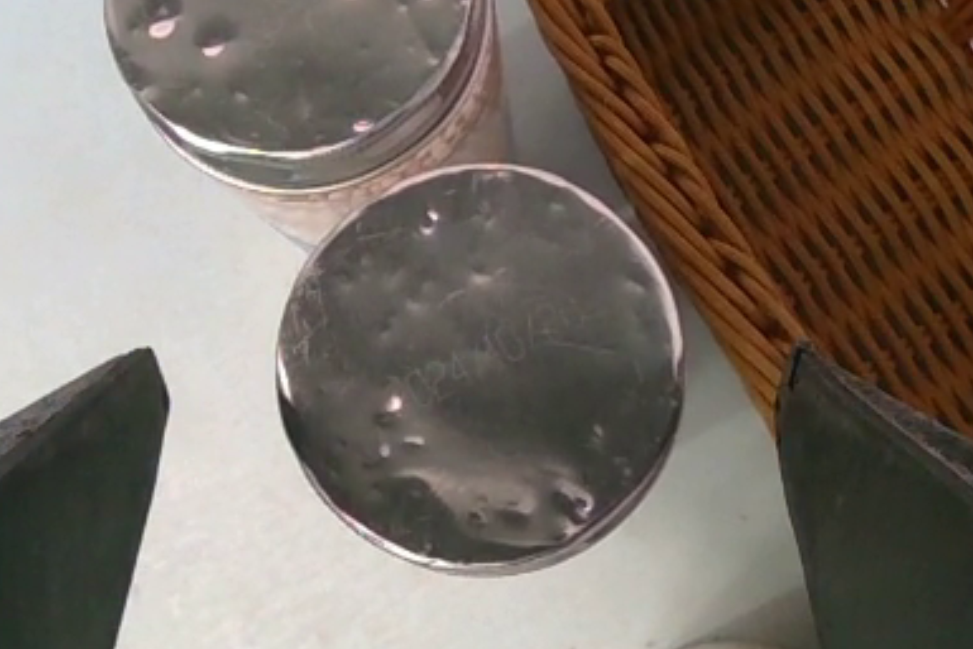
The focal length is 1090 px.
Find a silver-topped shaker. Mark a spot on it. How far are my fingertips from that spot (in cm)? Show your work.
Where the fingertips would meet: at (464, 379), depth ~ 14.9 cm
Silver-topped shaker: at (478, 357), depth ~ 15.0 cm
Forward = object depth - fingertip depth = 15.0 - 14.9 = 0.1 cm
Right of the fingertips ~ 0.2 cm
Down from the fingertips ~ -0.3 cm
Distance = sqrt(forward**2 + right**2 + down**2) = sqrt(0.1**2 + 0.2**2 + (-0.3)**2) = 0.4 cm
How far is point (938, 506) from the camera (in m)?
0.098
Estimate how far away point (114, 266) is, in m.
0.311
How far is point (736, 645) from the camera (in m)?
0.273
